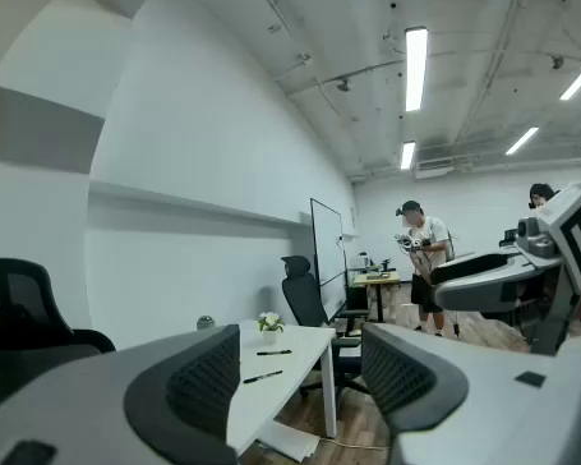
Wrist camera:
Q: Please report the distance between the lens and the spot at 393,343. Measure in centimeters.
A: 7 cm
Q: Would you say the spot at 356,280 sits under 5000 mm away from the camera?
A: yes
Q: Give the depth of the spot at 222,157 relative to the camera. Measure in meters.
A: 1.10 m
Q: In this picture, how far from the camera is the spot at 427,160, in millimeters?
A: 4004 mm
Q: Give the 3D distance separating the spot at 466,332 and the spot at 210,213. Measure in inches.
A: 121 in
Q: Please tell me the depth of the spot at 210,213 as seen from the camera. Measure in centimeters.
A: 117 cm
